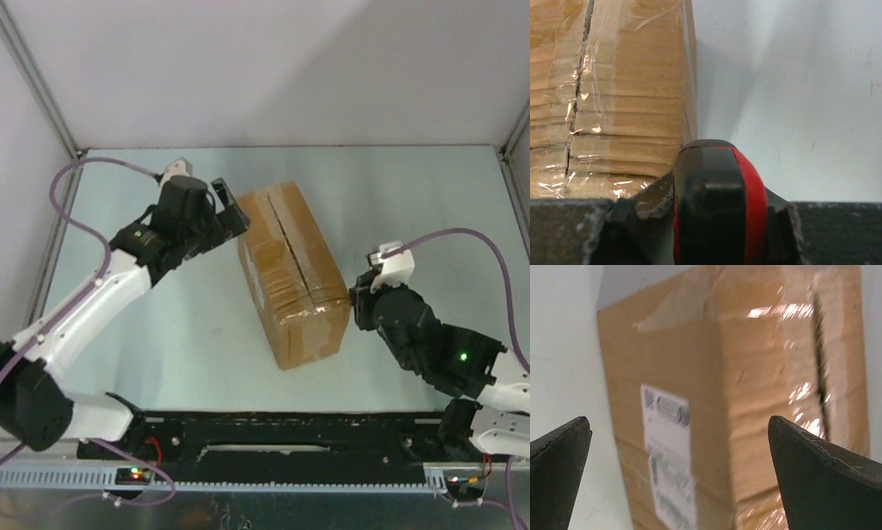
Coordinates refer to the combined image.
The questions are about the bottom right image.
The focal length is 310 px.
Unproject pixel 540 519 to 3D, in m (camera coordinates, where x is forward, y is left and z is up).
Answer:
(0.091, 0.051, -0.038)

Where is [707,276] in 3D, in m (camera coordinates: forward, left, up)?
(0.156, -0.001, 0.063)

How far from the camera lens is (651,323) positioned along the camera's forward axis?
217 mm

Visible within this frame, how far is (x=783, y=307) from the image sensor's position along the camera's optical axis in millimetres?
174

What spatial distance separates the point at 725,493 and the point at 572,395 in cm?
21.1

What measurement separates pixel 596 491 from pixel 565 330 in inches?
7.01

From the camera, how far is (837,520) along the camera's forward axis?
0.085 metres

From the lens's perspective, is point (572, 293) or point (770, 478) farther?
point (572, 293)

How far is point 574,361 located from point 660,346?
14.6 cm

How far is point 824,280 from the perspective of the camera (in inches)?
7.39

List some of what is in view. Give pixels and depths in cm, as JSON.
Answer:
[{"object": "small white printed label", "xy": [668, 411], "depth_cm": 21.6}]

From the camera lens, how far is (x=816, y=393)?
0.191 meters

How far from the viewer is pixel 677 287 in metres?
0.182

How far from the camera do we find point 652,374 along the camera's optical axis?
8.98 inches

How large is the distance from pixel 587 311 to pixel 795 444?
0.276m

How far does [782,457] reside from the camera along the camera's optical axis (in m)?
0.128

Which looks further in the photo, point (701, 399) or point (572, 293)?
point (572, 293)

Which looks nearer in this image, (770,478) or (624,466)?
(770,478)
